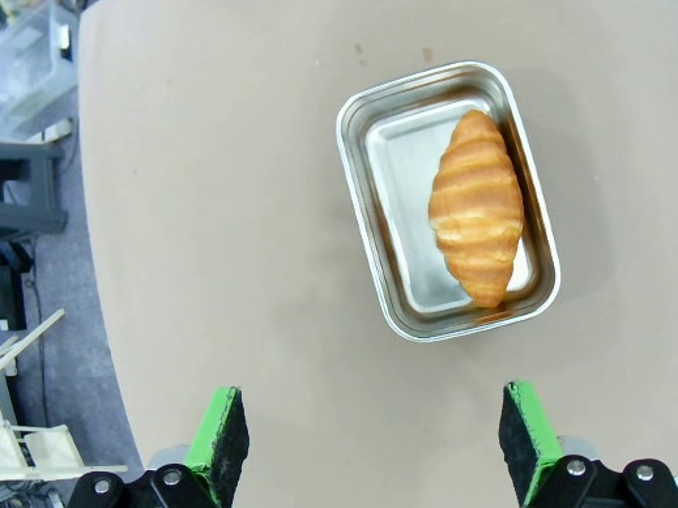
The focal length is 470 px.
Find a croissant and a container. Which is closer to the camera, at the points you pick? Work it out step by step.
Croissant: at (476, 208), depth ~ 32.2 cm
Container: at (397, 126), depth ~ 37.0 cm
Comparison: 32.2 < 37.0
Answer: croissant
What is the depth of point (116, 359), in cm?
46.3
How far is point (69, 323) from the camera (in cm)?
155.6
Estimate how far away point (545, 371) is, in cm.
36.4
